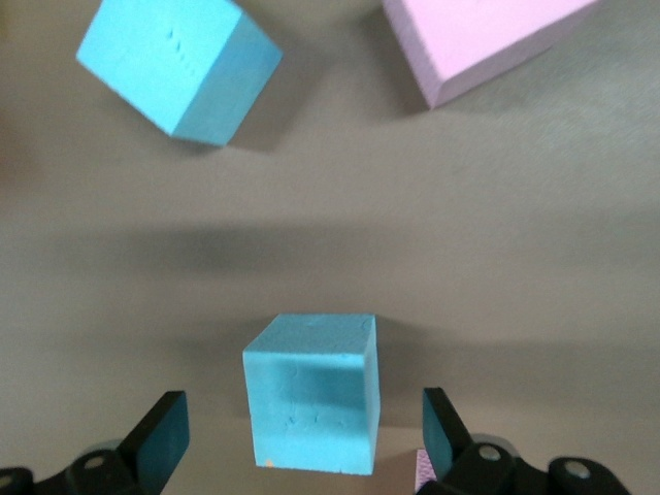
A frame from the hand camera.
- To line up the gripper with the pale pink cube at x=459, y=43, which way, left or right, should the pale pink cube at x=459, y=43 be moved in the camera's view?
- left
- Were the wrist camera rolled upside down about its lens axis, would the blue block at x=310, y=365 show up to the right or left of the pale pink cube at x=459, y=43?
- right
